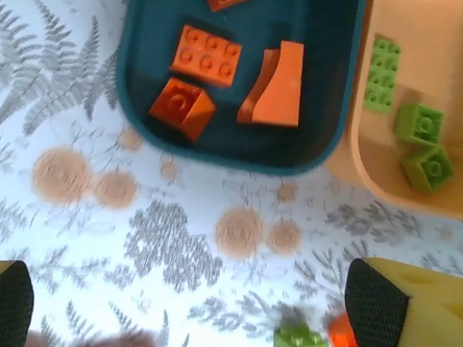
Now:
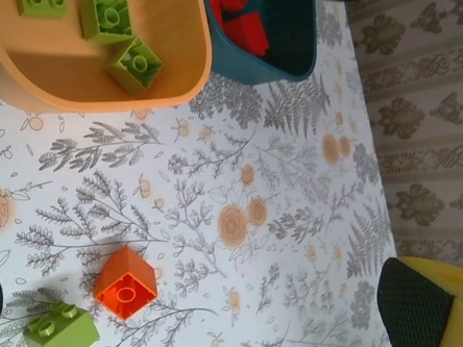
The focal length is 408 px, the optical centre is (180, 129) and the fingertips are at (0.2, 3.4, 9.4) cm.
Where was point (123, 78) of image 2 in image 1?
[414, 175]
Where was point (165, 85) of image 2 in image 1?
[450, 196]
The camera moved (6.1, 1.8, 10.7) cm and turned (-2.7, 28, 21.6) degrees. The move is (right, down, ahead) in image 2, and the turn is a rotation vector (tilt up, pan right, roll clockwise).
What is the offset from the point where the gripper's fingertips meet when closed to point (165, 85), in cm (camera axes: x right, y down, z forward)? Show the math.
Match in image 1: (450, 196)
Lens distortion: too large to triangulate
Depth ≈ 31.4 cm
Right of the camera = (x - centre x) × depth / focal length = (165 - 180) × 31.4 / 408 = -1.2 cm
Down from the camera = (y - centre y) × depth / focal length = (85 - 129) × 31.4 / 408 = -3.4 cm
From the fingertips = (right, down, depth) - fingertips = (-1.2, -3.4, 31.4) - (0.2, 3.4, 9.4) = (-1.4, -6.8, 22.0) cm
Between the fingers? no
